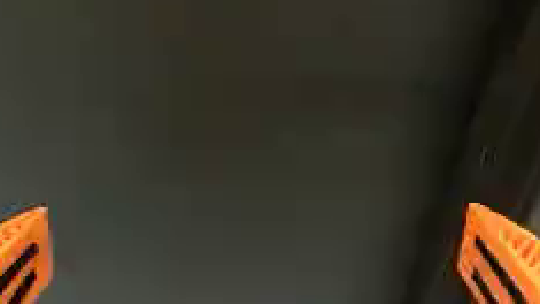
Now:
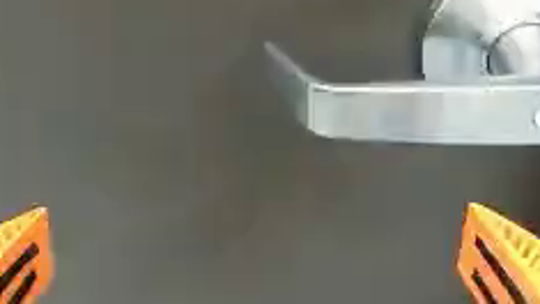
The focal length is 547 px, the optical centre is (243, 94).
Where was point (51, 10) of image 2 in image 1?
out of view
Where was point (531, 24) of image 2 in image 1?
out of view
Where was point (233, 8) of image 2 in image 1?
out of view
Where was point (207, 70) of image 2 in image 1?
out of view
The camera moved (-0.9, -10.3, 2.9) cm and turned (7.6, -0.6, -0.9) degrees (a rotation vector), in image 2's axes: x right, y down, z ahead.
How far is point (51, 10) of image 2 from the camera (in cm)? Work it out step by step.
Match in image 1: out of view, so can't triangulate
Depth by eye: about 26.1 cm
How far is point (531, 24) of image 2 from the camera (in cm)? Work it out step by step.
Match in image 1: out of view, so can't triangulate
Depth by eye: about 24.3 cm
